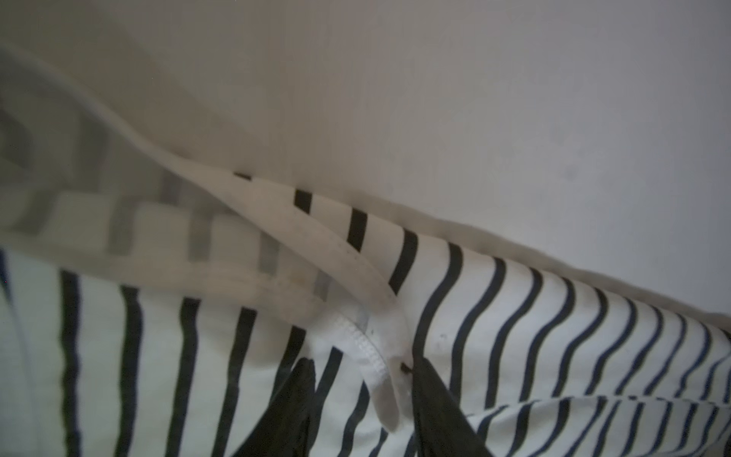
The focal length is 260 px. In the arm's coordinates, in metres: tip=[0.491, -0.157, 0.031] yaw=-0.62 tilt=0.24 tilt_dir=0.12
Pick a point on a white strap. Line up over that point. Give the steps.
White strap: pixel (380, 380)
Where the gripper would land: (362, 376)
Error right in the picture ≈ 0.006 m
Error up in the picture ≈ 0.000 m
Picture right, in the arm's axes = (cos(yaw), sin(yaw)) = (cos(-0.62), sin(-0.62)) = (0.814, -0.581)
Picture up, in the arm's axes = (-sin(yaw), cos(yaw)) = (0.581, 0.814)
Move = error right · picture right + error up · picture up = 0.006 · (0.814, -0.581) + 0.000 · (0.581, 0.814) = (0.005, -0.003) m
Target = tip + move = (0.491, -0.157) + (0.005, -0.003) = (0.496, -0.160) m
Length of the move = √(0.005² + (-0.003)²) = 0.006 m
Lined up already (within 0.02 m)? 0.006 < 0.02, so yes
